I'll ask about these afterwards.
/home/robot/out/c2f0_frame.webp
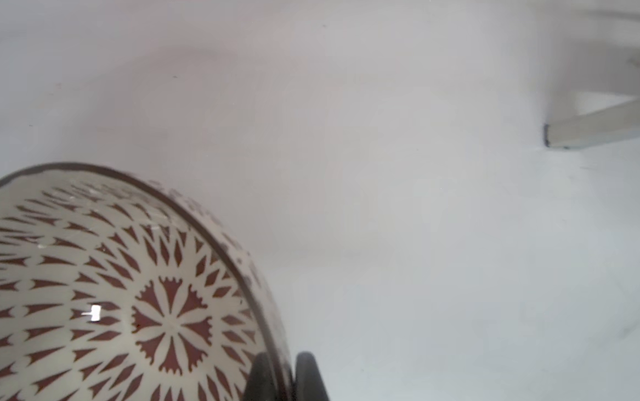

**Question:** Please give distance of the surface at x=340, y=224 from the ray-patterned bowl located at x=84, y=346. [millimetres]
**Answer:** 109

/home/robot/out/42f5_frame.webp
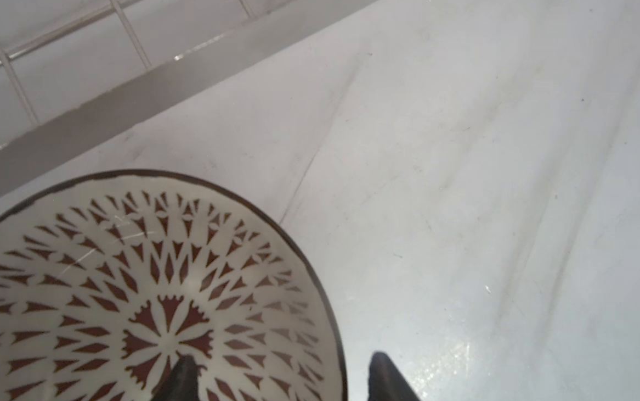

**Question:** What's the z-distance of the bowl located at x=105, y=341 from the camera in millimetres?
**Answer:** 132

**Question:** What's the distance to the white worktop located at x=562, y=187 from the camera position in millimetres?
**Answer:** 189

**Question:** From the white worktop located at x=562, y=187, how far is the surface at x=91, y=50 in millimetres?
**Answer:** 222

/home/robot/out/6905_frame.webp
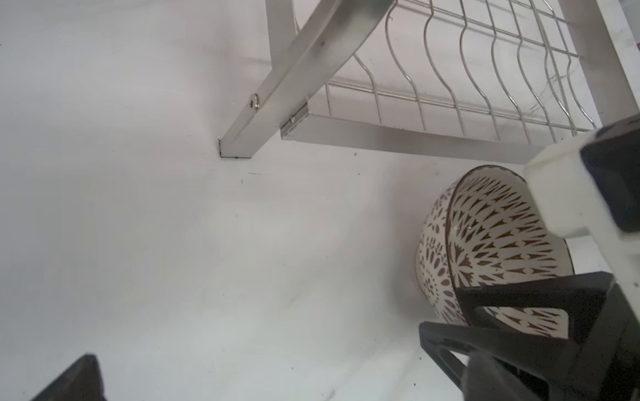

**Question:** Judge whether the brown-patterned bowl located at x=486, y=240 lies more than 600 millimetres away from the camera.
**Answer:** No

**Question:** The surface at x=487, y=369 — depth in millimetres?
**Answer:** 95

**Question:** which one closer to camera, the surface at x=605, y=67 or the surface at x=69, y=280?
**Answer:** surface at x=69, y=280

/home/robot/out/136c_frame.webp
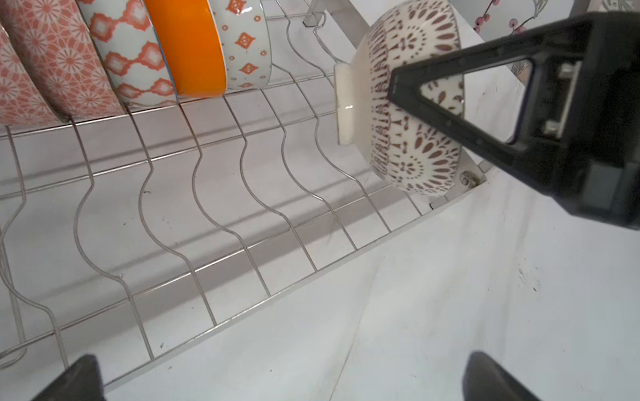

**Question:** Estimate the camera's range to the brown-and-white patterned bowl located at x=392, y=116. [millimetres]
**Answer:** 175

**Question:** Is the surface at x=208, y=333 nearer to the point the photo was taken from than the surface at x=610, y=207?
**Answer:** No

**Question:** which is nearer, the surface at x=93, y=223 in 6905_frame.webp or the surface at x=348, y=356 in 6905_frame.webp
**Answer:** surface at x=93, y=223 in 6905_frame.webp

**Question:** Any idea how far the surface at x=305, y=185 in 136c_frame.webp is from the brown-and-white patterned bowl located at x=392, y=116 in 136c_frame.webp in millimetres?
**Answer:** 172

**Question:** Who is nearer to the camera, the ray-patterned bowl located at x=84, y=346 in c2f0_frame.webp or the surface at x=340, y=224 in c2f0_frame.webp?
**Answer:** ray-patterned bowl located at x=84, y=346 in c2f0_frame.webp

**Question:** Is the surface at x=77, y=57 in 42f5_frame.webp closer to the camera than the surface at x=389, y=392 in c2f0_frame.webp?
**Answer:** Yes

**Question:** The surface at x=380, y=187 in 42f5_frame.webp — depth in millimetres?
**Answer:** 170

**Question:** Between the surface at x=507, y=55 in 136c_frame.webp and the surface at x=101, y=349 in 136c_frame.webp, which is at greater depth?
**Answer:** surface at x=101, y=349 in 136c_frame.webp

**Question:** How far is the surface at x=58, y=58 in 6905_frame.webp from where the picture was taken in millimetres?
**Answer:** 175

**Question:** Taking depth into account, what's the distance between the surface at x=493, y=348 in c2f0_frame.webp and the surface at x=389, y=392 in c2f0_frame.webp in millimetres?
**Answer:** 52

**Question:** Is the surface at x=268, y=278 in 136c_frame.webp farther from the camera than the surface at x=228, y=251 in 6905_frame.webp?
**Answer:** Yes

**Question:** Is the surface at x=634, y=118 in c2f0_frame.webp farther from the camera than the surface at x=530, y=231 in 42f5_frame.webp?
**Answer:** No

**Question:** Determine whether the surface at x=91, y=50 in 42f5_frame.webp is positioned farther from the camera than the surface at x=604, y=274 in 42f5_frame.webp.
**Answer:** No

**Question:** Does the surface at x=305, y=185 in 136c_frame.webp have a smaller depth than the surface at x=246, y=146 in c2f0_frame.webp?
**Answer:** No

